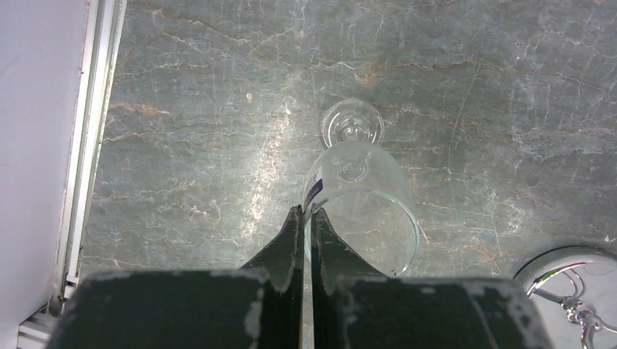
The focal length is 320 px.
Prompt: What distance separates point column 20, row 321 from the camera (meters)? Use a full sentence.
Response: Point column 20, row 321 appears at a camera distance of 0.438 m.

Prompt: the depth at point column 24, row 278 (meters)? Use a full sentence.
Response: Point column 24, row 278 has a depth from the camera of 0.417 m.

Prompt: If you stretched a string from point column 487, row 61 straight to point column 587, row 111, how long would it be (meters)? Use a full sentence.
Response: The real-world distance between point column 487, row 61 and point column 587, row 111 is approximately 0.118 m.

